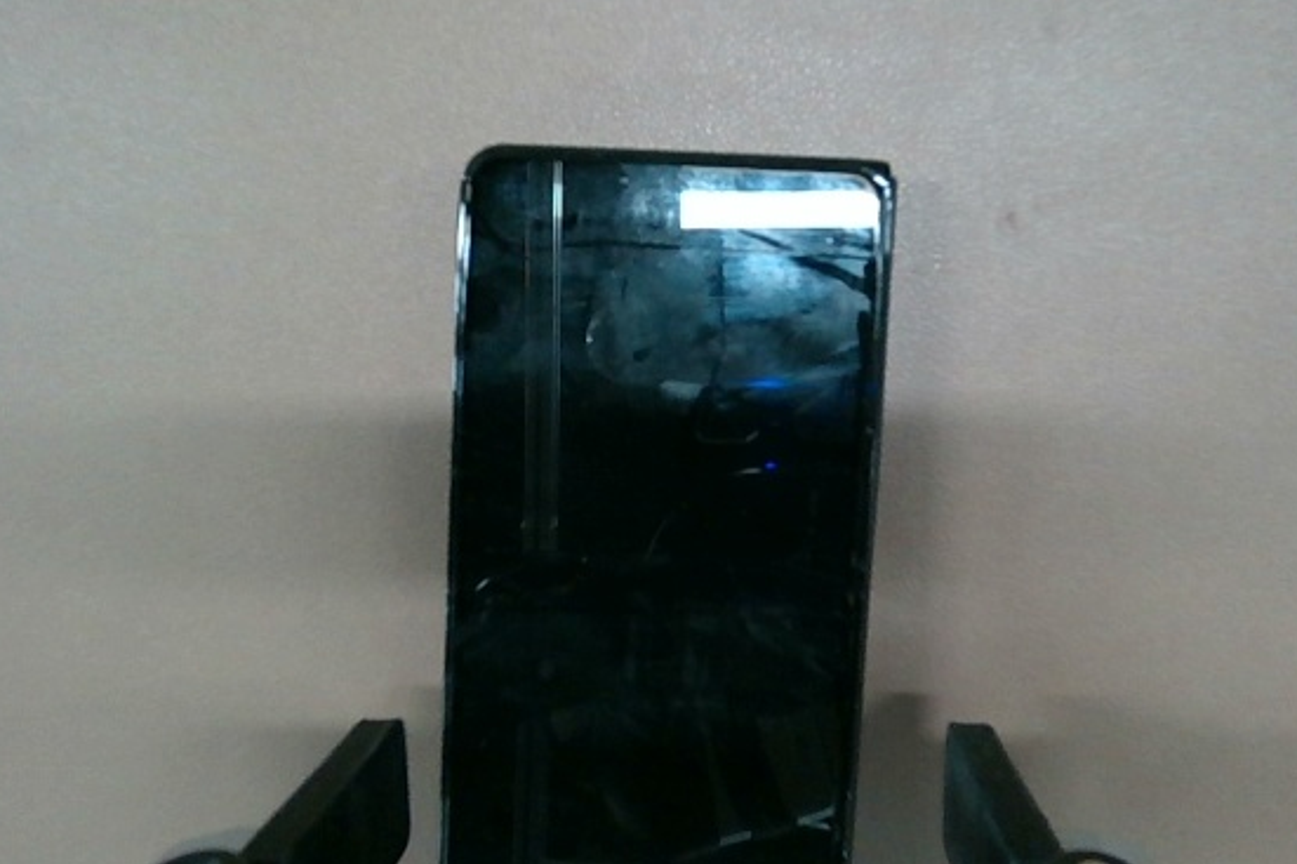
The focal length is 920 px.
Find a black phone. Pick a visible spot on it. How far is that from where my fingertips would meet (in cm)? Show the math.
Where the fingertips would meet: at (677, 743), depth: about 16.4 cm
Black phone: at (672, 316), depth: about 14.4 cm
Forward = object depth - fingertip depth = 14.4 - 16.4 = -2.0 cm
Right of the fingertips: about 0.0 cm
Down from the fingertips: about -7.5 cm
Straight-line distance = sqrt(forward^2 + right^2 + down^2) = sqrt((-2.0)^2 + 0.0^2 + (-7.5)^2) = 7.8 cm
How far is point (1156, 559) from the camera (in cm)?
15.8
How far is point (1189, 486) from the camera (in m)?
0.156
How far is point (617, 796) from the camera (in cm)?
15.1
